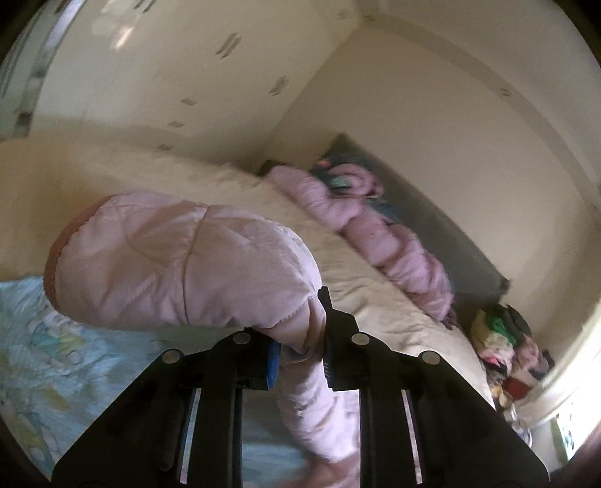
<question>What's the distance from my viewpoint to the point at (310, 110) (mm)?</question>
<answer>Somewhere near 2252 mm.</answer>
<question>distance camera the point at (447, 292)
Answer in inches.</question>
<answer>43.3 in from the camera.</answer>
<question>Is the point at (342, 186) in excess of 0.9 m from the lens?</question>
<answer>Yes</answer>
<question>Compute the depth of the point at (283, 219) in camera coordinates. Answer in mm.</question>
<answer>The point at (283, 219) sits about 998 mm away.</answer>
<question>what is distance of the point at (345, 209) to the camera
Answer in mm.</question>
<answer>The point at (345, 209) sits about 1340 mm away.</answer>
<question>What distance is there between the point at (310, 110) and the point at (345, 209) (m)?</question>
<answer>Somewhere around 1.539 m.</answer>
